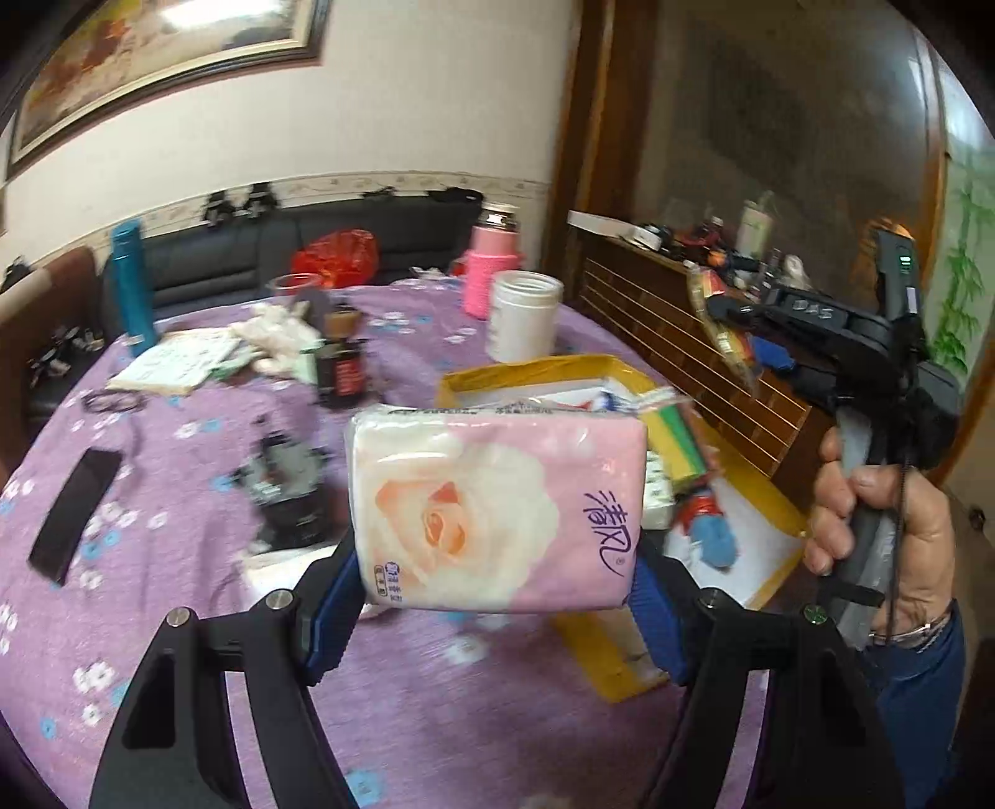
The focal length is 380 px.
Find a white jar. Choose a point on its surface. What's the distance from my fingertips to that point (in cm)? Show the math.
Where the fingertips would meet: at (495, 518), depth ≈ 13.1 cm
White jar: at (523, 299), depth ≈ 42.9 cm
Forward = object depth − fingertip depth = 42.9 − 13.1 = 29.8 cm
Right of the fingertips ≈ 3.2 cm
Down from the fingertips ≈ -17.4 cm
Total distance = √(forward² + right² + down²) = √(29.8² + 3.2² + (-17.4)²) = 34.7 cm
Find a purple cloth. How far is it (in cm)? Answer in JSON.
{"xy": [440, 709], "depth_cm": 16.4}
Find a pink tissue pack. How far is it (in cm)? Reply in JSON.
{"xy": [478, 509], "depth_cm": 8.8}
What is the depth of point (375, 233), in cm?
135.2
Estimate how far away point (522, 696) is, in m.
0.175
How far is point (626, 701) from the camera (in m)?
0.171
